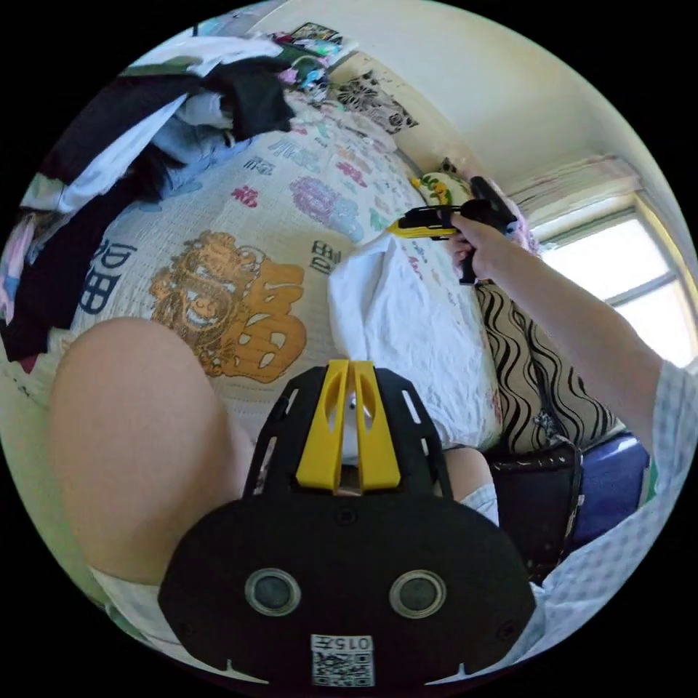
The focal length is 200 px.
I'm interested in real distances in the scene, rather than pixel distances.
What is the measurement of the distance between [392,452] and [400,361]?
0.910 feet

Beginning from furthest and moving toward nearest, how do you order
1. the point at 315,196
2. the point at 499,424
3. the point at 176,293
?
1. the point at 499,424
2. the point at 315,196
3. the point at 176,293

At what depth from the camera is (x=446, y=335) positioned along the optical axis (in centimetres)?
51.3

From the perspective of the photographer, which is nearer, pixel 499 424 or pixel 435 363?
pixel 435 363

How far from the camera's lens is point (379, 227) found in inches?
17.78

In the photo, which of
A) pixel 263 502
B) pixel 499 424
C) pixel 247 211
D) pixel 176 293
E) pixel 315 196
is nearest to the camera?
pixel 263 502

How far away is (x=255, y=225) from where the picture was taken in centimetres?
23.1

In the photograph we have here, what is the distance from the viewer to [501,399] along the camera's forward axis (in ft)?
2.792

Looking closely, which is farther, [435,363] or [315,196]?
[435,363]

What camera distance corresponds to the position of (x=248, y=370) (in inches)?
7.72

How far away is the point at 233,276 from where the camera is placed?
202 millimetres

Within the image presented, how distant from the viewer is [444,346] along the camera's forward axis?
1.599 ft

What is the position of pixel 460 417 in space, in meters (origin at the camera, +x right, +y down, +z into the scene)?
(0.269, 0.155, 0.454)

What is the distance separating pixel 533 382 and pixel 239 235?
1230 millimetres

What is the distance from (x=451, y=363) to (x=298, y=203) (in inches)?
19.52

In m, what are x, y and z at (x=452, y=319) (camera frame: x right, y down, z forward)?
(0.314, -0.113, 0.590)

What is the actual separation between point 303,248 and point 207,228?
0.464 feet

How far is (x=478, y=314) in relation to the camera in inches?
38.17

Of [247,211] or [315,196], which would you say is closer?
[247,211]

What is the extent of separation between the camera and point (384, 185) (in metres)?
0.612

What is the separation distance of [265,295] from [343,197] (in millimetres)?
350

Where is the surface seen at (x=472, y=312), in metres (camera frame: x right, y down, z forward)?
(0.579, -0.209, 0.877)

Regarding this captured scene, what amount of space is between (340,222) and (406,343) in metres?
0.271
